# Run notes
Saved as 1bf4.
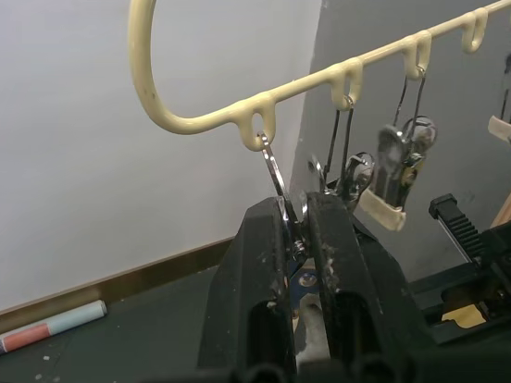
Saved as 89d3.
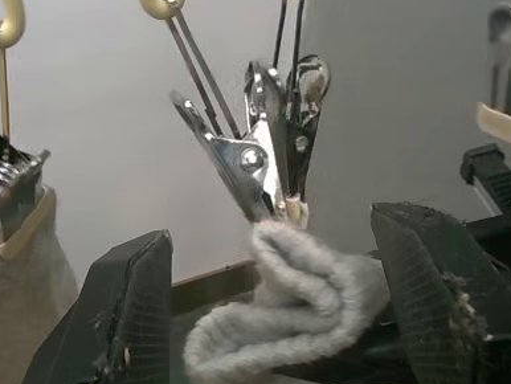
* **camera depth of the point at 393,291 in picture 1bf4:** 67 mm
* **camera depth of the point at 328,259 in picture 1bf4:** 71 mm
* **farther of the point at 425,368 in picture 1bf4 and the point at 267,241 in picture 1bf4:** The point at 267,241 in picture 1bf4
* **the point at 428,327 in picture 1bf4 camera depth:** 61 mm
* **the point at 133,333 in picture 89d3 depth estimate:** 76 mm
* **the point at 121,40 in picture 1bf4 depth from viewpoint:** 712 mm
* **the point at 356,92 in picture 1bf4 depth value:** 149 mm
